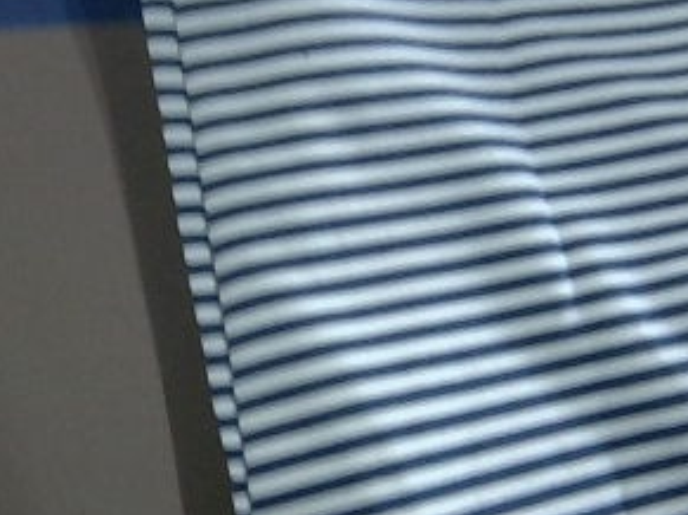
**Along the viewing direction, how far away is the spot at (660, 277) (meters)?**
~0.245 m.

**depth of the spot at (112, 159)
Measure in meters.**
~0.228 m.

**Range to the spot at (247, 388) (meters)?**
~0.215 m.

**From this vantage point, how far off is the spot at (336, 166) (meters)?**
~0.230 m.

**Measure the straight-line distance from the spot at (112, 159) to the spot at (247, 388). Measure in meters.**
~0.057 m.

**distance camera the spot at (62, 81)
Measure in meters.**
~0.231 m.

**Under 0.3 m from the camera, the spot at (450, 305)?**
Yes.

